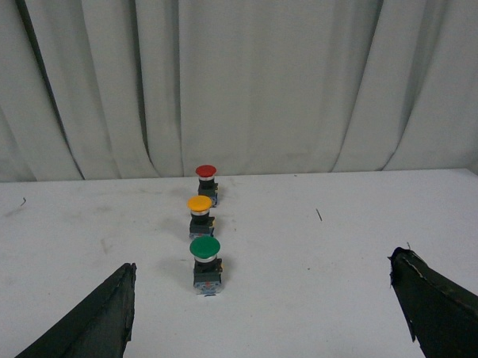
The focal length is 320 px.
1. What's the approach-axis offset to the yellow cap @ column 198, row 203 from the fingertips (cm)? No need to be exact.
34cm
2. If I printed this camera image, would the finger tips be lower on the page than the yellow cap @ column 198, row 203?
yes
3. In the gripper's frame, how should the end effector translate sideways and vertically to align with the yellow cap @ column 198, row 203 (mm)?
50mm to the left, 188mm down
